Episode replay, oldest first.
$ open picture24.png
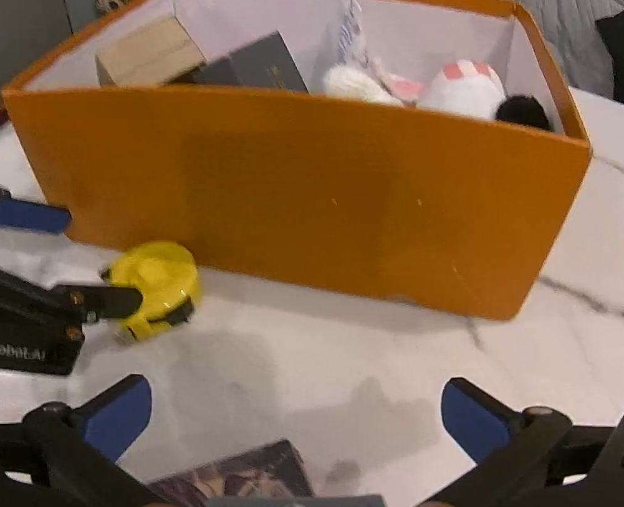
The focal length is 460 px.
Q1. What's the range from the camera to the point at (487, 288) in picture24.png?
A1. about 22.6 cm

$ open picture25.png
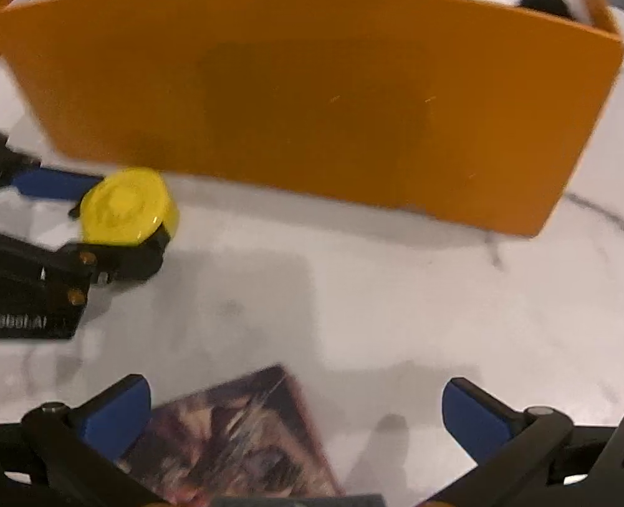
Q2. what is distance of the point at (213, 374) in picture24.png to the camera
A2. about 21.6 cm

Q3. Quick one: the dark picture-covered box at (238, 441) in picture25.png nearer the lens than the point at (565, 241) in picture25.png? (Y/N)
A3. Y

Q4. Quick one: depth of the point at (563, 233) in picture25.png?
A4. about 21.3 cm

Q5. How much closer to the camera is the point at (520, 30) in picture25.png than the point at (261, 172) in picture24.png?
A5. 8.1 cm

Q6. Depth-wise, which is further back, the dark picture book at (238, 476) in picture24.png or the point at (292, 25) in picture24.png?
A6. the point at (292, 25) in picture24.png

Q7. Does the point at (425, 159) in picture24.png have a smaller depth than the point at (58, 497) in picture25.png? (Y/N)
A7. N

